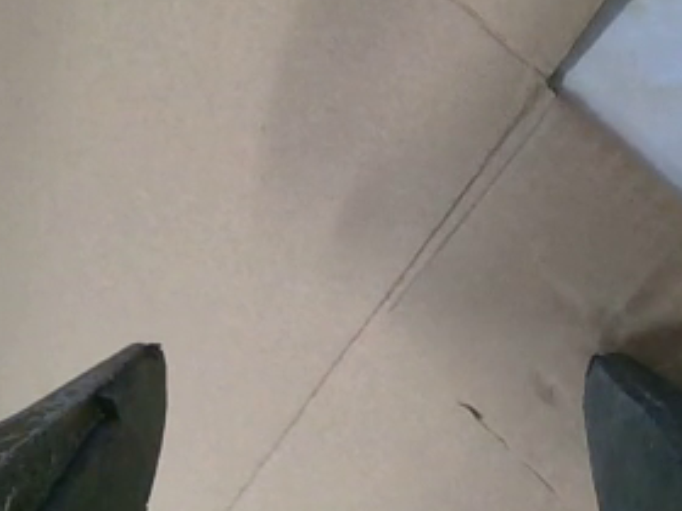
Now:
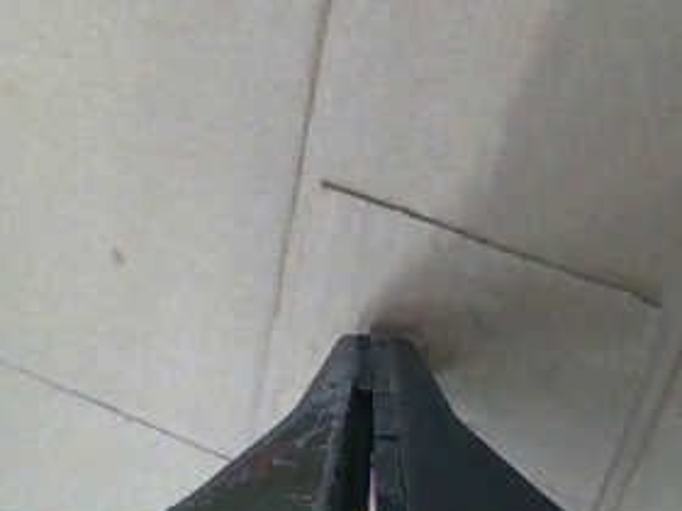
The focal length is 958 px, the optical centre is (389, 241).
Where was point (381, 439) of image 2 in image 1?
on the gripper
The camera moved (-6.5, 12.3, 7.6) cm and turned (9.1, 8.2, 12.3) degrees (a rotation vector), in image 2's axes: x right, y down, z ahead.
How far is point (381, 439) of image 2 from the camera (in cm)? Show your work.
Same point in image 1: it moves with the camera, so can't triangulate
Estimated depth ≈ 10.4 cm
